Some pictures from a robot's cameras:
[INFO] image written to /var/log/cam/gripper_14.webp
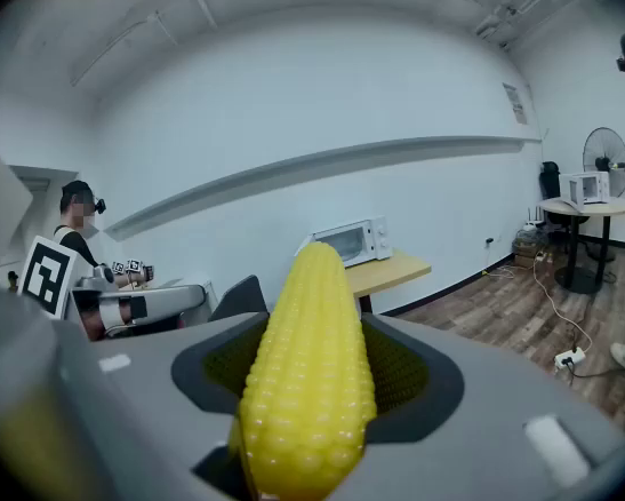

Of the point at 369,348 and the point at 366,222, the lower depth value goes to the point at 369,348.
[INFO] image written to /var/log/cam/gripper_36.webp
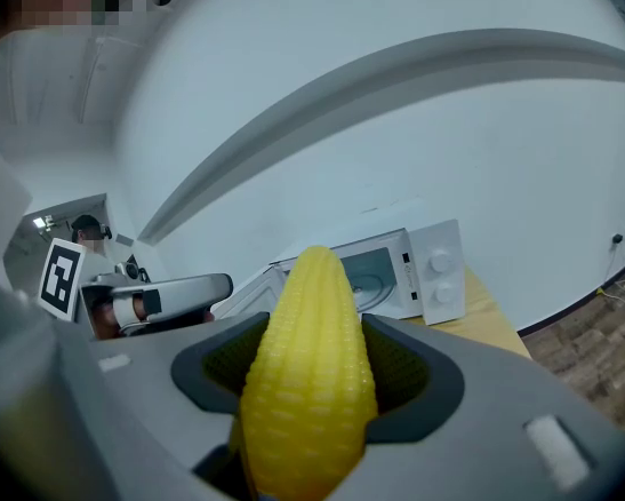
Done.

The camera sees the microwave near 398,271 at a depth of 361 mm.
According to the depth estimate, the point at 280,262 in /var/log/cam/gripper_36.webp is 461 mm from the camera.
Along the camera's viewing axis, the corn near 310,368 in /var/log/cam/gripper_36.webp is 81 mm out.
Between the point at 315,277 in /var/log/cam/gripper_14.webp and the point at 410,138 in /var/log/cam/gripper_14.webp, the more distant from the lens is the point at 410,138 in /var/log/cam/gripper_14.webp.
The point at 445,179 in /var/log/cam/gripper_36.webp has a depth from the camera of 509 mm.
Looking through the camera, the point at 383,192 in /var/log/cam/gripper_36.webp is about 619 mm away.
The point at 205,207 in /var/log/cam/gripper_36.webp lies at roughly 1032 mm from the camera.
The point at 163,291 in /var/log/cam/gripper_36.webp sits 115 mm from the camera.
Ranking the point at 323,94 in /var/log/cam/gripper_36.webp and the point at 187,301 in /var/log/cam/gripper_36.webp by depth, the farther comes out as the point at 323,94 in /var/log/cam/gripper_36.webp.
